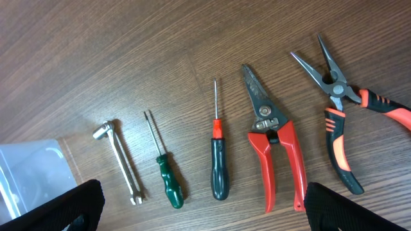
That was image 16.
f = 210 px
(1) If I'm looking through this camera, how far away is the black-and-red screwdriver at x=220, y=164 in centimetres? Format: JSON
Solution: {"result_cm": 24.6}
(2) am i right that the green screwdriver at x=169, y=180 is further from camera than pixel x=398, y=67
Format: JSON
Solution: {"result": true}
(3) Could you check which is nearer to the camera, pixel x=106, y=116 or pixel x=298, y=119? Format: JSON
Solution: {"result": "pixel x=298, y=119"}
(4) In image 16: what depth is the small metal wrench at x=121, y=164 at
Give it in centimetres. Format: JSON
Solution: {"result_cm": 30.3}
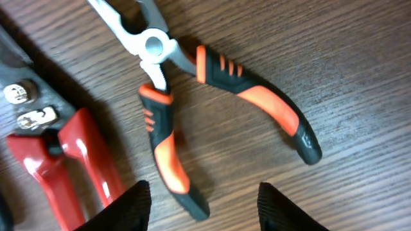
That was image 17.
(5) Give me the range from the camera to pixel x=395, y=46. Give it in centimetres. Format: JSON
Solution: {"result_cm": 11.0}
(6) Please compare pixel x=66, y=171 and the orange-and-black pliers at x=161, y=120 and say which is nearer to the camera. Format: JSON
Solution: {"result": "orange-and-black pliers at x=161, y=120"}
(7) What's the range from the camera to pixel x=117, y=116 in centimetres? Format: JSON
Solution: {"result_cm": 12.4}
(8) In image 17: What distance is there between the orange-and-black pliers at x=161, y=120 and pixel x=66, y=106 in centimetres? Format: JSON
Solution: {"result_cm": 5.2}
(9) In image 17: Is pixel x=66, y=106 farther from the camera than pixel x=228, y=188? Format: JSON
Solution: {"result": false}
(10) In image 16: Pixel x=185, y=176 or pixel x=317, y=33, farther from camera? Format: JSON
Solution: {"result": "pixel x=185, y=176"}
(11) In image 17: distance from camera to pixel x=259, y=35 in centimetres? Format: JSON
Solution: {"result_cm": 10.9}
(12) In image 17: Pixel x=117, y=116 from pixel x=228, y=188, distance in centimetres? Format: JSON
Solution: {"result_cm": 8.5}
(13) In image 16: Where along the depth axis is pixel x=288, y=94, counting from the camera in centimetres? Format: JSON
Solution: {"result_cm": 23.3}
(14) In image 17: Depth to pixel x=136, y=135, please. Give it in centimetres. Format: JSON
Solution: {"result_cm": 12.8}
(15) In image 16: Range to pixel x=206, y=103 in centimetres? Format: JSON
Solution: {"result_cm": 26.5}
